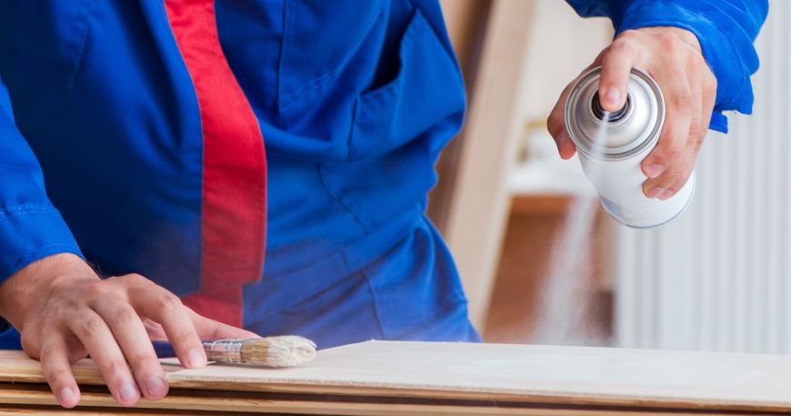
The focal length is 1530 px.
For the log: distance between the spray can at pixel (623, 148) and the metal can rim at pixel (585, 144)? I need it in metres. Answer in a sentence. The Euclidean distance from the spray can at pixel (623, 148) to the metal can rim at pixel (585, 144) measures 0.03 m.
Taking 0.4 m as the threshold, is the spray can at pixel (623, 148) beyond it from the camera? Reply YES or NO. YES
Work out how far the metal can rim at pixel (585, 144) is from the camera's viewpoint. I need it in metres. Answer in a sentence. The scene depth at the metal can rim at pixel (585, 144) is 1.06 m.
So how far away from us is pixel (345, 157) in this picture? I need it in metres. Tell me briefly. Pixel (345, 157) appears at a camera distance of 1.29 m.
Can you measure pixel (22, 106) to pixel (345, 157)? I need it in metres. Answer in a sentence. A string stretched from pixel (22, 106) to pixel (345, 157) would measure 0.27 m.
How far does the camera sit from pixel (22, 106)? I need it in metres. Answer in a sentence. From the viewpoint of this photo, pixel (22, 106) is 1.25 m away.
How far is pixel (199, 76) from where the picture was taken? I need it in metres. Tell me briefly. The scene depth at pixel (199, 76) is 1.22 m.
